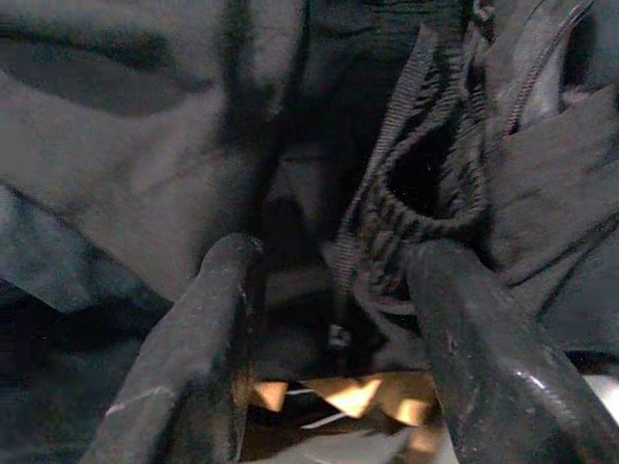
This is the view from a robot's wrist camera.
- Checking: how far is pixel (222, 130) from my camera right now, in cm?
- Looks like 11cm.
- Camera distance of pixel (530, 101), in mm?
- 113mm or so.
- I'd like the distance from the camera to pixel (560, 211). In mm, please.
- I'd estimate 108mm.
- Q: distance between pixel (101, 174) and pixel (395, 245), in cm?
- Just about 9cm.
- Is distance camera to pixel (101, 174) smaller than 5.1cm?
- no
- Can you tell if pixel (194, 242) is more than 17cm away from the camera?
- no
